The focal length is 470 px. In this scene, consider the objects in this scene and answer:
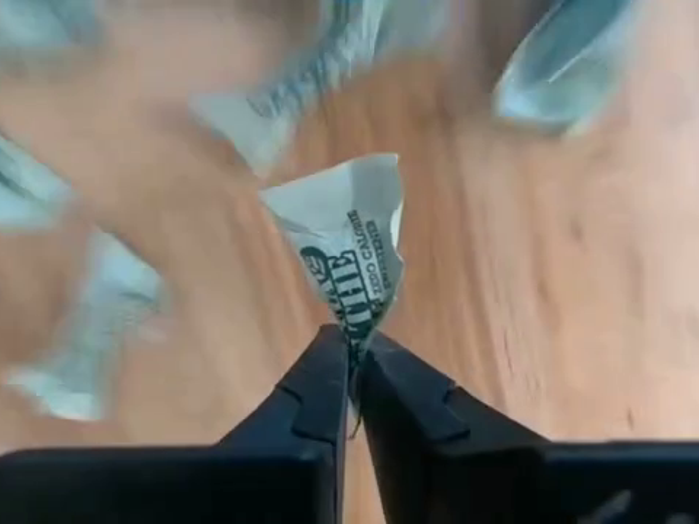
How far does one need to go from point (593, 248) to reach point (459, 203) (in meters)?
0.037

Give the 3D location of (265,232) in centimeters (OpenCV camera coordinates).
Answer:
(-2.3, -0.8, 12.8)

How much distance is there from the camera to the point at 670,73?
11.9 centimetres

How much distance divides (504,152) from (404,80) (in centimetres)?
3.1

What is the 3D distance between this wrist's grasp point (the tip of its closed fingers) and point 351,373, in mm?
13

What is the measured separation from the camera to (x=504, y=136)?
4.80 inches

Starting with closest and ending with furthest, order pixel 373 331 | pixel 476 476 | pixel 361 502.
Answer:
pixel 476 476, pixel 373 331, pixel 361 502

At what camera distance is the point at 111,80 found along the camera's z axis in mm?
118

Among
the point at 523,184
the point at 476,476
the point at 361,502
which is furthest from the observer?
the point at 361,502

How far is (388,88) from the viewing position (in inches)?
4.68

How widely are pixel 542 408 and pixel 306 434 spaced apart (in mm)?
103

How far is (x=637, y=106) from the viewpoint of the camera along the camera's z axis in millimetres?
120

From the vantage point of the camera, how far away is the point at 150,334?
135mm

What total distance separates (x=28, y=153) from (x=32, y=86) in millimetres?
18

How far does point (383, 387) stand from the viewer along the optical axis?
8.1cm

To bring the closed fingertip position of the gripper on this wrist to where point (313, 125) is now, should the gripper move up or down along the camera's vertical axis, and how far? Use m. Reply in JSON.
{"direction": "up", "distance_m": 0.054}

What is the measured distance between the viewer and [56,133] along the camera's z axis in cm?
12.1

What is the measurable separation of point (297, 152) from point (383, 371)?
6.5 cm

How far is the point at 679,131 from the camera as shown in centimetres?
12.2

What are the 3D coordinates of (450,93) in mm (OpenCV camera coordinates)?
(25, -42, 119)

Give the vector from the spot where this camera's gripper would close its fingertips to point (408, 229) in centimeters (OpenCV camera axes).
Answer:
(1.4, -2.8, 1.8)

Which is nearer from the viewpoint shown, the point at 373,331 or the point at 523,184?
the point at 373,331

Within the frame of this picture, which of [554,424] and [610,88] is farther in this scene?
[554,424]

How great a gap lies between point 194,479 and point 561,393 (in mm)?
129

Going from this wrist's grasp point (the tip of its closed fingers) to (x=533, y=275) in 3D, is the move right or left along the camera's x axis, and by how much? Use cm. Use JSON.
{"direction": "right", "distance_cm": 4.7}

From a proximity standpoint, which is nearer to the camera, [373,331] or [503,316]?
[373,331]

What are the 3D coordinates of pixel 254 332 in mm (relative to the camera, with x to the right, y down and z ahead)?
(-28, 20, 135)
